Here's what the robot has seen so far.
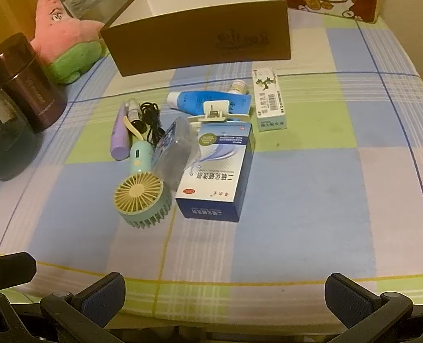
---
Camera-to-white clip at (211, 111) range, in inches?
15.6 in

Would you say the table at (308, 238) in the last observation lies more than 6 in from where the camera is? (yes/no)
yes

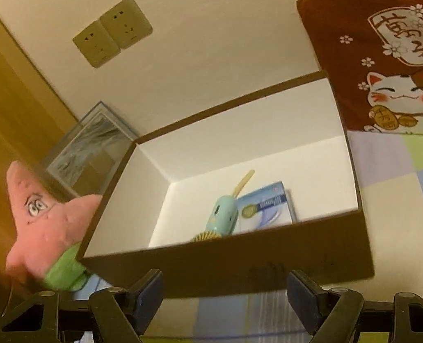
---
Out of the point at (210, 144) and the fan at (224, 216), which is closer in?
the fan at (224, 216)

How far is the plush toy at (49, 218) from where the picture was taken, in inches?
18.3 in

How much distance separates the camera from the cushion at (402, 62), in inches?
12.2 in

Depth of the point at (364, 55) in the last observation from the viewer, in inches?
13.3 in

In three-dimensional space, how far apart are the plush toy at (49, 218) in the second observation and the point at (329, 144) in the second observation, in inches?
18.5 in

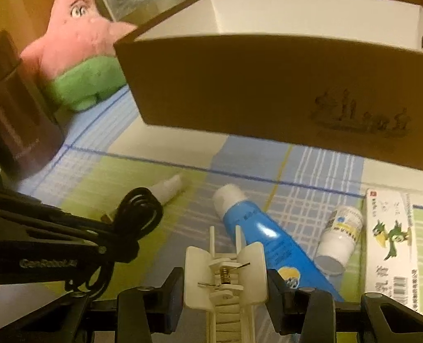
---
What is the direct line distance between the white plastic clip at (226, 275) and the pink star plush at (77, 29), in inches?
16.8 in

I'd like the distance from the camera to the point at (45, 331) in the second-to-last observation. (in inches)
2.4 in

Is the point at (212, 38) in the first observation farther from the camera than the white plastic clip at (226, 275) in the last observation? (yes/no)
yes

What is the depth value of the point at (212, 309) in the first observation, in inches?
10.9 in

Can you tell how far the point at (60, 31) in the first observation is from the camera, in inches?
22.4 in

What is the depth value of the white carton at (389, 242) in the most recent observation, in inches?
7.1 in

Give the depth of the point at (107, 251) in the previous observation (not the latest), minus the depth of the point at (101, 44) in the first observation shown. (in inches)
-12.5 in

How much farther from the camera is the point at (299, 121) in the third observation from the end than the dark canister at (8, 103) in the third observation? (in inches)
3.8 in

